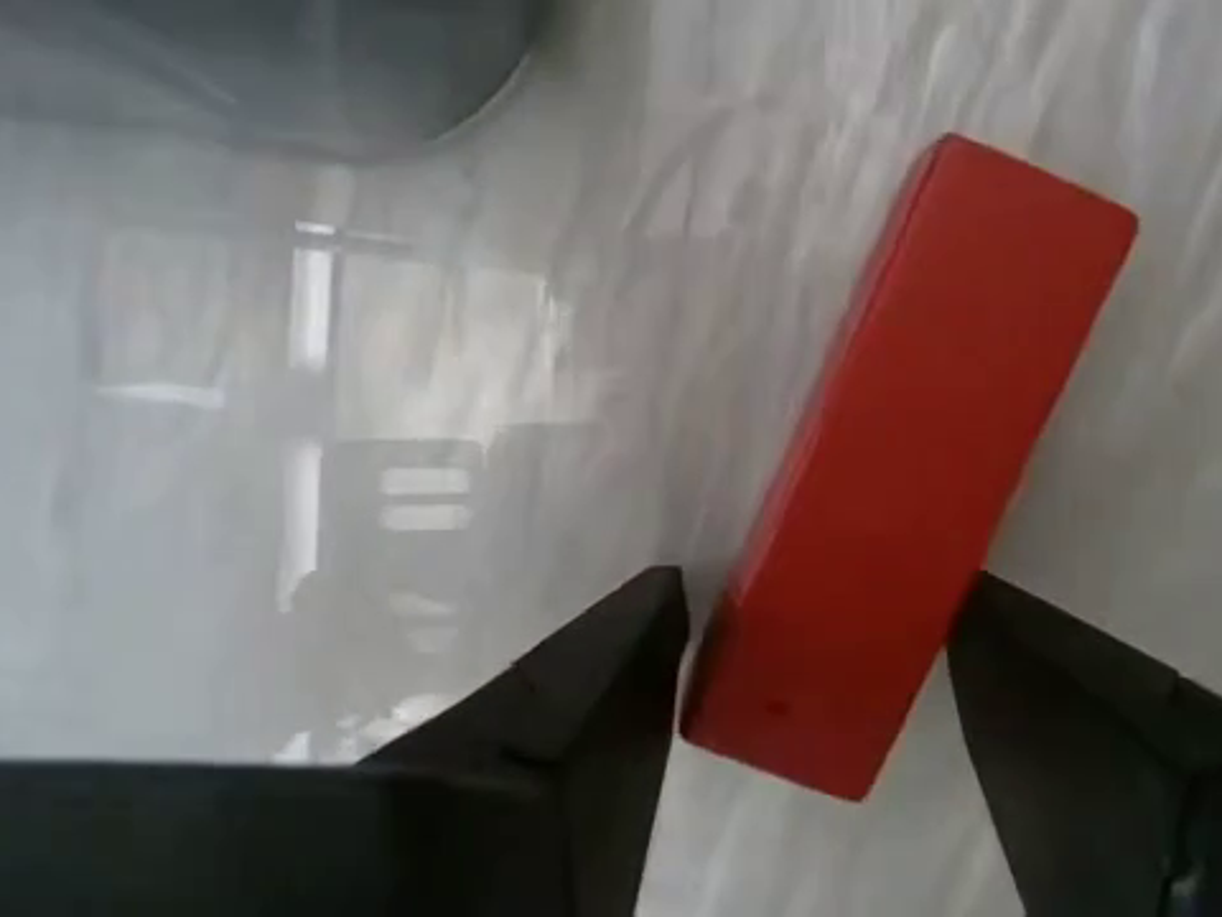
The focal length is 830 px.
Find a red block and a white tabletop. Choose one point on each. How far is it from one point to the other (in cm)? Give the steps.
Red block: at (912, 459), depth ≈ 9.3 cm
White tabletop: at (273, 383), depth ≈ 10.4 cm
Offset across the image ≈ 7.9 cm
Depth offset = 10.4 - 9.3 = 1.1 cm
Total distance = √(offset across the image² + depth offset²) = √(7.9² + 1.1²) = 8.0 cm
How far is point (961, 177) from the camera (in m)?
0.087
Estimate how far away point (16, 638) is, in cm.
10.7
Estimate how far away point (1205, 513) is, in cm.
11.2
